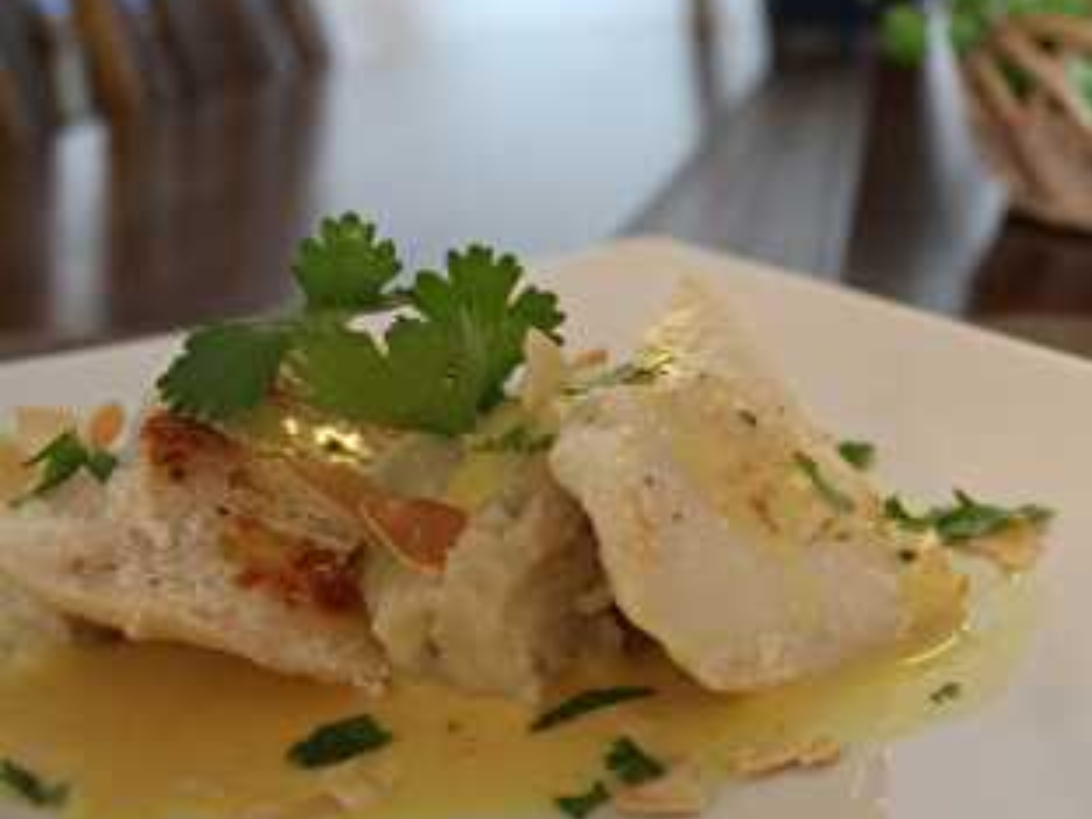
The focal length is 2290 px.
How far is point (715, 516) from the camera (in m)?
0.463
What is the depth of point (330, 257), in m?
0.536
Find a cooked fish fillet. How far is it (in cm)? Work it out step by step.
Pixel: (729, 512)
Edges: (638, 376), (831, 666)
Size in pixels = √((831 − 638)² + (666 − 376)²) = 348 px
True size ≈ 7.1 cm
Distance from the camera = focal length × true size ÷ size in pixels = 2290 × 7.1 ÷ 348 = 46.7 cm
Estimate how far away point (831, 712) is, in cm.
45.8
